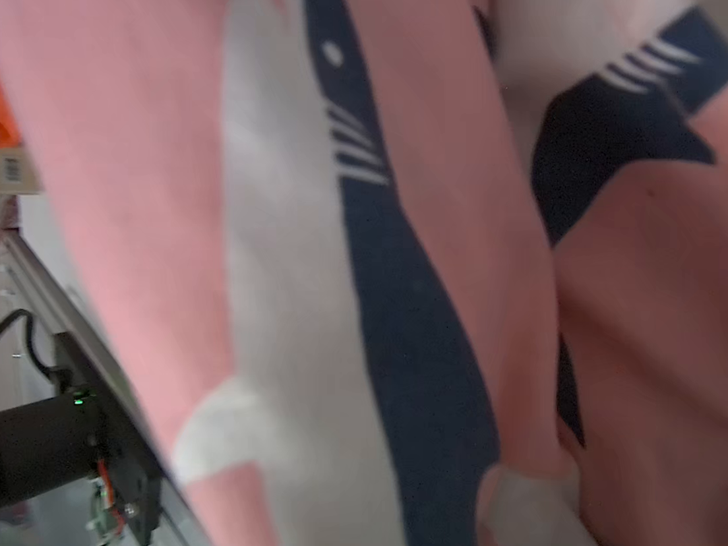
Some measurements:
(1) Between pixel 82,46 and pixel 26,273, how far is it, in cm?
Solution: 54.2
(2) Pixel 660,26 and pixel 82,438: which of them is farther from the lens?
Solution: pixel 82,438
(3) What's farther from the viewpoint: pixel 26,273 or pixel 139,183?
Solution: pixel 26,273
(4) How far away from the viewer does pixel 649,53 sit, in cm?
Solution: 7.4
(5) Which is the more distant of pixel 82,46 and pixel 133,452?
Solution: pixel 133,452
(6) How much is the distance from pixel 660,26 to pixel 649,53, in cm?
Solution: 0.5
